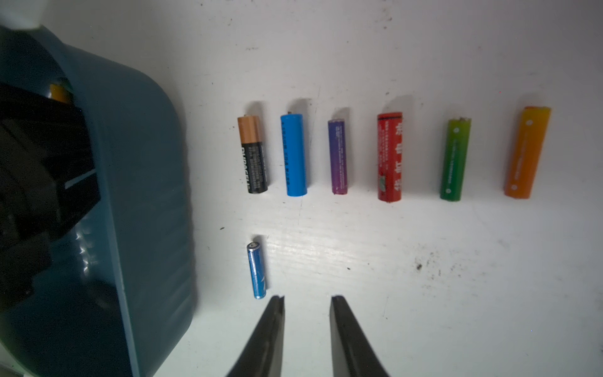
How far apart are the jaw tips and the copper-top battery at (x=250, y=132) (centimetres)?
9.9 centimetres
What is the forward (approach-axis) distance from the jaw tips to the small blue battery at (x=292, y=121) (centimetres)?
6.8 centimetres
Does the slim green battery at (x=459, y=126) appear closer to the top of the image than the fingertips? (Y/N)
Y
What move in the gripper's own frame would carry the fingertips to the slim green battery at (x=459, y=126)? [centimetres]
8.2 centimetres right, 6.5 centimetres up, 5.1 centimetres forward
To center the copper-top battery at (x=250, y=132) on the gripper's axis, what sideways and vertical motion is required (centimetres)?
3.4 centimetres left, 5.7 centimetres up
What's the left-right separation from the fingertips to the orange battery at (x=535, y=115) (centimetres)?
11.3 centimetres right
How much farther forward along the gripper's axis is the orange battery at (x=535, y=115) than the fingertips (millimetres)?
45 millimetres
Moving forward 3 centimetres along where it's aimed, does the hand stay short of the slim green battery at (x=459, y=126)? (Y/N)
Y
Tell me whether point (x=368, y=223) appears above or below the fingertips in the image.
above
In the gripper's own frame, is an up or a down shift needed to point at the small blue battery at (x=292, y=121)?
up
